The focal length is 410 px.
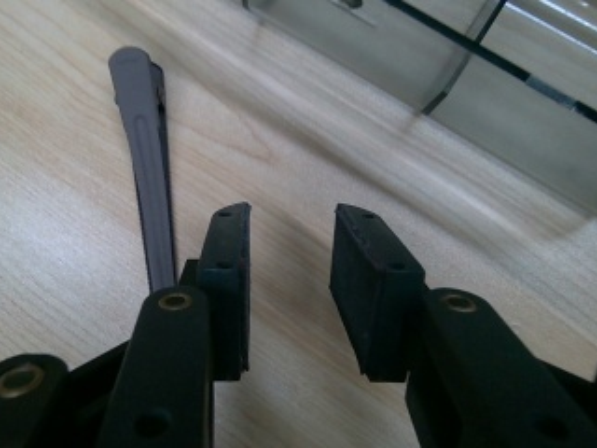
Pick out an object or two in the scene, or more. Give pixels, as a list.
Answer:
- clear box [517, 103]

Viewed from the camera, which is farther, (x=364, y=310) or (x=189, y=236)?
(x=189, y=236)

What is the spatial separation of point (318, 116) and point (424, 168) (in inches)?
1.41

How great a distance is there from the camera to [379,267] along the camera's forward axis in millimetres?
75

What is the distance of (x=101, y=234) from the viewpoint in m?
0.119

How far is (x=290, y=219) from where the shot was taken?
123mm

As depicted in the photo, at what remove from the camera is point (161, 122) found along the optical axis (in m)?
0.119

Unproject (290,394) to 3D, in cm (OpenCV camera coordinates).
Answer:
(-0.3, 5.0, 11.8)

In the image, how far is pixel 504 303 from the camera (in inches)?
4.88

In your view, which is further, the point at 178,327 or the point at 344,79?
the point at 344,79

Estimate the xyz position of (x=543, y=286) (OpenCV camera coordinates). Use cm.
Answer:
(7.1, 1.8, 12.5)

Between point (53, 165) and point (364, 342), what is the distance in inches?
4.20

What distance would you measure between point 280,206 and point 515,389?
8.1 centimetres

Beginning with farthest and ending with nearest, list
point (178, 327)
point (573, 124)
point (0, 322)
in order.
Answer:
point (0, 322), point (573, 124), point (178, 327)

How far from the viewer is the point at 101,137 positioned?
122mm

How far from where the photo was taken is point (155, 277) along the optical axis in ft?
0.385

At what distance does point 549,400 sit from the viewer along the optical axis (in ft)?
0.174

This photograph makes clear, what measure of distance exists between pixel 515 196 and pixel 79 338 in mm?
137
